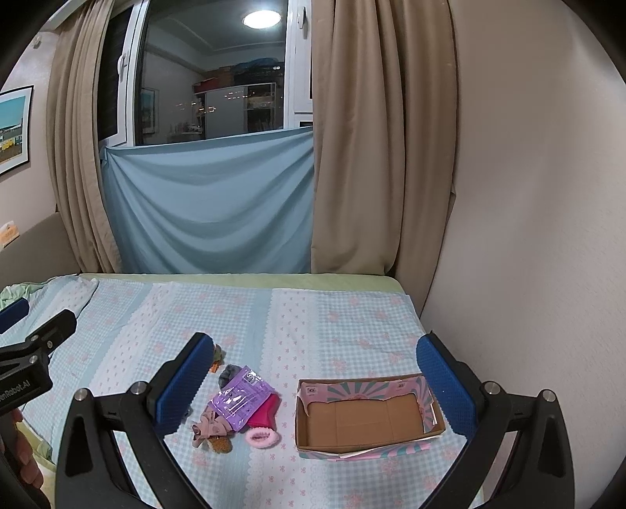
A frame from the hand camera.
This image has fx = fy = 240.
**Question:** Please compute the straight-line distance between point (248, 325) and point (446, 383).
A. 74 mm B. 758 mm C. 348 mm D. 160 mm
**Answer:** B. 758 mm

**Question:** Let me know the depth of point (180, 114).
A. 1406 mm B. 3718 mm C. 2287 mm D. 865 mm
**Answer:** D. 865 mm

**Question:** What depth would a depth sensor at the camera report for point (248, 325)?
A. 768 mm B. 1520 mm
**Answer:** A. 768 mm

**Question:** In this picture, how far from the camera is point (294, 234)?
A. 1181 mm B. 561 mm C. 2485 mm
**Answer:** A. 1181 mm

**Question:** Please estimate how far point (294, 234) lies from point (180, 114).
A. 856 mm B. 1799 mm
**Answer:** A. 856 mm

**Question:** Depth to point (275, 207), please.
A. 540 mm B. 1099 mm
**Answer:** B. 1099 mm

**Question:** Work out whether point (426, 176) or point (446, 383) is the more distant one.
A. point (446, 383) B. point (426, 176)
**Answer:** B. point (426, 176)

